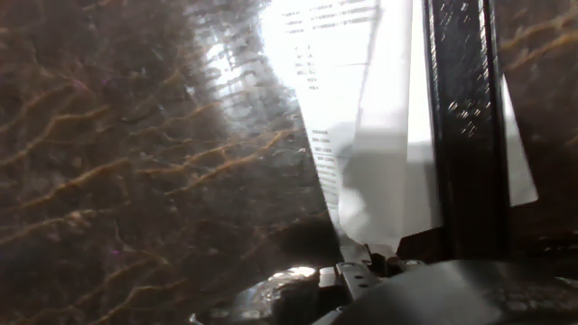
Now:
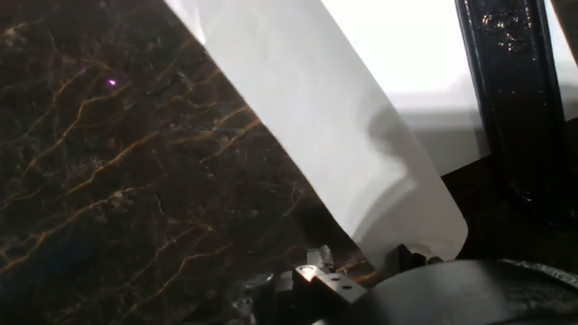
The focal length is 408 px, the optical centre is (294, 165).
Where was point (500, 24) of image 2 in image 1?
[466, 111]
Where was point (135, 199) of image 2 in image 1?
[93, 221]
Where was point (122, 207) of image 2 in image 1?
[78, 228]
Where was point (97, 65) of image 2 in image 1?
[76, 84]
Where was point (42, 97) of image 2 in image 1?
[12, 107]
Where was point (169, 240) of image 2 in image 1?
[121, 268]
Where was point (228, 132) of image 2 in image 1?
[199, 169]
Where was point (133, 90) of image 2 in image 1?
[108, 114]
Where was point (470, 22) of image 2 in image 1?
[440, 104]
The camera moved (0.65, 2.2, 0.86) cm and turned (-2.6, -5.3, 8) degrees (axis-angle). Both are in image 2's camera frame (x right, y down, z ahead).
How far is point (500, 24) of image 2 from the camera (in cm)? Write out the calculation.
Same point in image 1: (466, 111)
Lens distortion: small
With the camera's turn undone = (466, 111) rotated by (2.6, 5.3, -8) degrees = (503, 62)
Parallax in y = 62 - 24 = 38 px
Pixels from centre = 62 - 165 = -103 px
Depth = (focal length * move down - pixels from centre * move ahead) / parallax = (408 * 2.2 - (-103) * 0.86) / 38 = (897.6 - (-88.58)) / 38 = 986.18 / 38 = 26.0 cm
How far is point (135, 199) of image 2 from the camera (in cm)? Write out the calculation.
Same point in image 1: (93, 221)
Lens distortion: small
With the camera's turn undone = (93, 221) rotated by (2.6, 5.3, -8) degrees = (147, 224)
Parallax in y = 224 - 199 = 25 px
Pixels from centre = 224 - 165 = 59 px
Depth = (focal length * move down - pixels from centre * move ahead) / parallax = (408 * 2.2 - 59 * 0.86) / 25 = (897.6 - 50.74) / 25 = 846.86 / 25 = 33.9 cm
